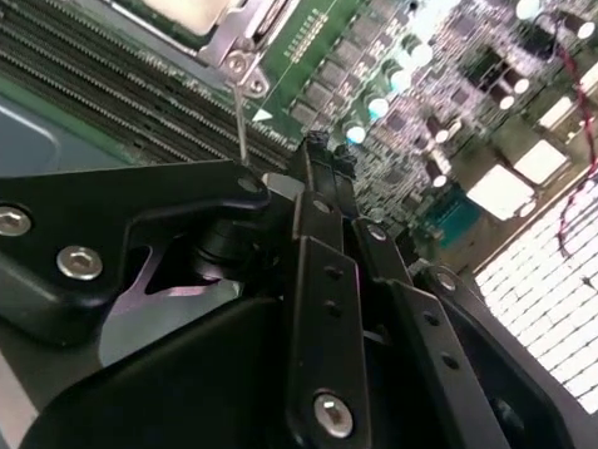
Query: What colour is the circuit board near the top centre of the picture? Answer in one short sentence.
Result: The circuit board there is green.
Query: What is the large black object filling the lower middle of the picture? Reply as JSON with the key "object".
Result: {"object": "robot gripper"}
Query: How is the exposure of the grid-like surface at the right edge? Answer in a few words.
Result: Very bright and overexposed.
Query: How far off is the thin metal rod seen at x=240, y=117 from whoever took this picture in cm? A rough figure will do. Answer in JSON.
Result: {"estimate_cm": 21}
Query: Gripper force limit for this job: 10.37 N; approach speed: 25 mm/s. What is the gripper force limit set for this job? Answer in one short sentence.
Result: The gripper force limit is 10.37 N.
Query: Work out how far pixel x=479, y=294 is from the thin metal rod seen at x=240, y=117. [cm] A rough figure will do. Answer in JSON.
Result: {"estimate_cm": 12}
